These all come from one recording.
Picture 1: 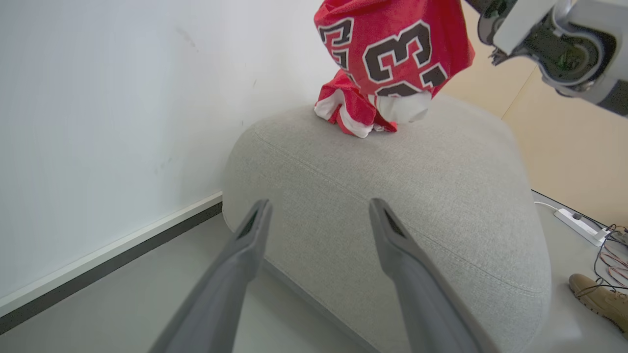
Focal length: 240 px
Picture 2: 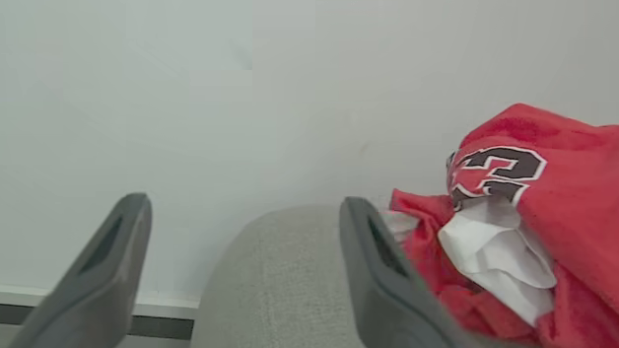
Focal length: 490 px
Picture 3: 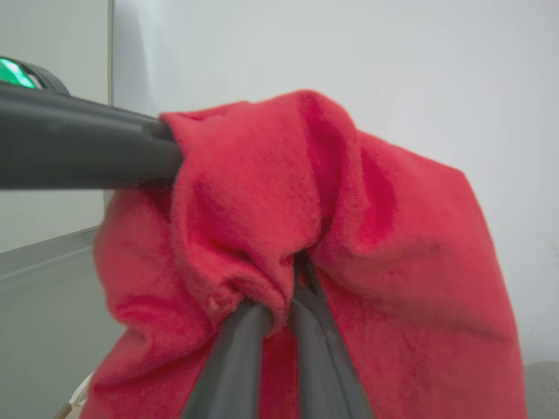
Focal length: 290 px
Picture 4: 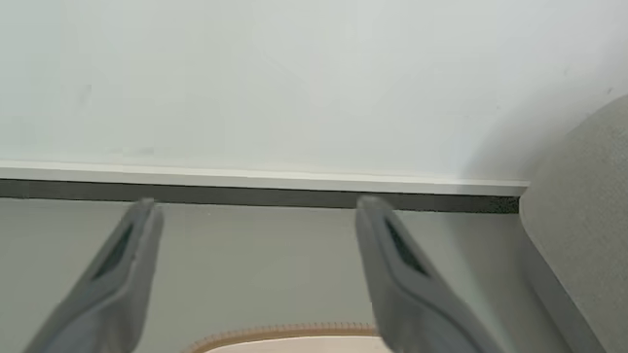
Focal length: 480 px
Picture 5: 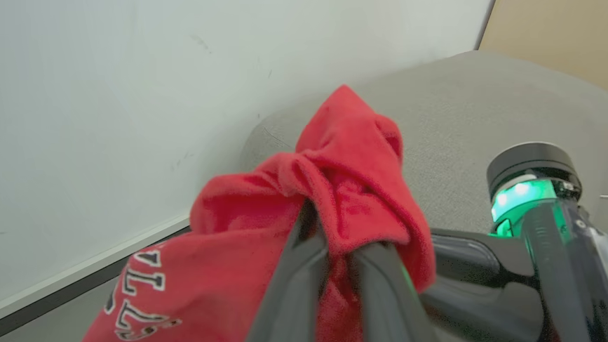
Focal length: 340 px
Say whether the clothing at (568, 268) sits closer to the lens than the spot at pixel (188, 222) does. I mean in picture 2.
yes
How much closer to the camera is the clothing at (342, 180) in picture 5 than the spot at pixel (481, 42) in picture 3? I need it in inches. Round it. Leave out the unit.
14
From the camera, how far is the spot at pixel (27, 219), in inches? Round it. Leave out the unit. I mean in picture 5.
21
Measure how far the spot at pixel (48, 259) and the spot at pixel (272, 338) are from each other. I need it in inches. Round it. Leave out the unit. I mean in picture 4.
15
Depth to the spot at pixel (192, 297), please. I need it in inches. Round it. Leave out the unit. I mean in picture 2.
27
